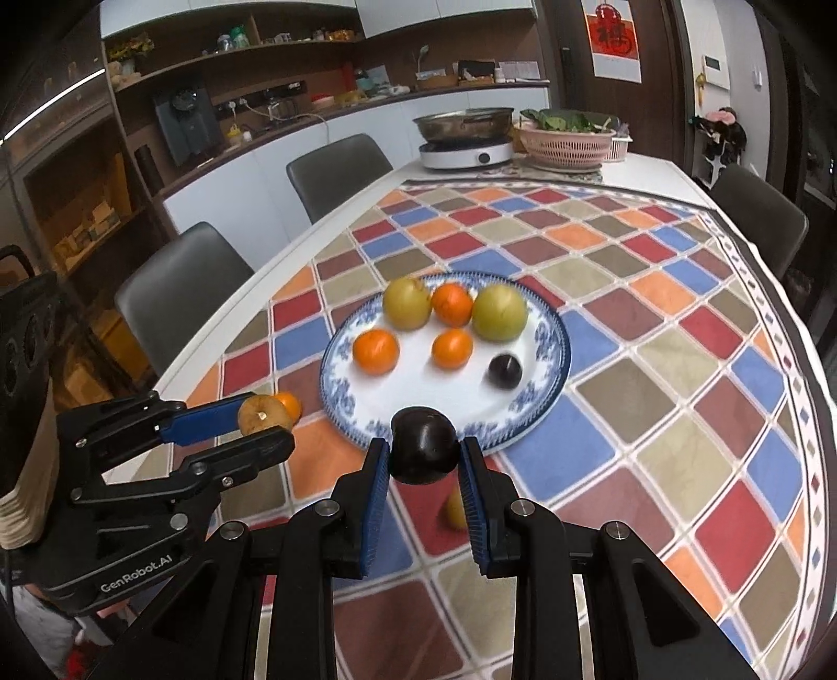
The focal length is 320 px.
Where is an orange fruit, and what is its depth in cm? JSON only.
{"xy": [376, 350], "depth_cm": 26.0}
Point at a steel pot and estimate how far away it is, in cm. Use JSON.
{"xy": [472, 123], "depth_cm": 56.8}
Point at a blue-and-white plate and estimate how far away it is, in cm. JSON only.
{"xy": [361, 405], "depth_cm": 25.4}
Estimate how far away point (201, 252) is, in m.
0.690
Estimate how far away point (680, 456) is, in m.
0.170
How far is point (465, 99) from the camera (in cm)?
138.8
